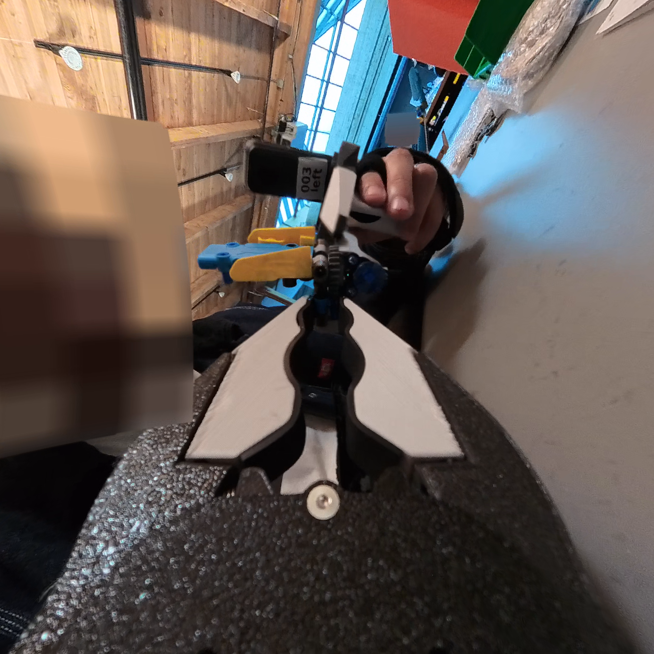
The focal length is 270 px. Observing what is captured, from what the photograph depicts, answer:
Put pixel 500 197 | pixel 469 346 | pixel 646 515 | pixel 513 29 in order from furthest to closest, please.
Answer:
pixel 513 29
pixel 500 197
pixel 469 346
pixel 646 515

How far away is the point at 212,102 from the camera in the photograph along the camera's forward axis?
363.9 centimetres

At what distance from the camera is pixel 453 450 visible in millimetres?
64

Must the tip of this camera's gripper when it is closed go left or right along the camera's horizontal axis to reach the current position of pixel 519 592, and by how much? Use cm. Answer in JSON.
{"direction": "right", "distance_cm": 3.0}

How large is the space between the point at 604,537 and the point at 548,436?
0.118 feet

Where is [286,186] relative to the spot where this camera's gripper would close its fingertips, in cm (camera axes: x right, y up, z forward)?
(-4.0, 12.6, 12.3)

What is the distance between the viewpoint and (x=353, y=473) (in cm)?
25.6

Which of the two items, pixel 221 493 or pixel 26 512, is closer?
pixel 221 493

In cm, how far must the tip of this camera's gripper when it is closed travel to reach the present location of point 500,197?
24.0

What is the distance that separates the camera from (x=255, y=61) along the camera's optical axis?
13.207ft

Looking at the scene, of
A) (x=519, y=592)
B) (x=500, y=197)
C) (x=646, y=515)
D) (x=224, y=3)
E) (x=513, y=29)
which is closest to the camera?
(x=519, y=592)

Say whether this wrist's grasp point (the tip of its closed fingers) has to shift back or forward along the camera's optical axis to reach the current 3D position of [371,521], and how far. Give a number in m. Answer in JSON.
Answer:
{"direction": "back", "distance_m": 0.103}

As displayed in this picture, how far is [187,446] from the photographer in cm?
6.6

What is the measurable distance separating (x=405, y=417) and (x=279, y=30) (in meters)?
5.943

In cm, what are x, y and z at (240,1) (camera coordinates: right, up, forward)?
(-95.9, 361.3, 304.6)

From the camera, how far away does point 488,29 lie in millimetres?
360

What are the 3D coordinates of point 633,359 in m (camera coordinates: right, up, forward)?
(0.105, -0.011, 0.094)

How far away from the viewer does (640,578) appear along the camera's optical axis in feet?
0.228

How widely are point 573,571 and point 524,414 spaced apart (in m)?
0.094

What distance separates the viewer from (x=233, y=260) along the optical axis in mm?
133

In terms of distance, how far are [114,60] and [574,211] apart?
12.299ft

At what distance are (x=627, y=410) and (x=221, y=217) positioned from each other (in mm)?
5119

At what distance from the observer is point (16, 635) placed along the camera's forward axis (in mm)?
175

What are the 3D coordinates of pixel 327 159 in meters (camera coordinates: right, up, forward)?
(0.001, 0.166, 0.272)

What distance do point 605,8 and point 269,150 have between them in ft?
1.034

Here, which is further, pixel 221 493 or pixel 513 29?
pixel 513 29
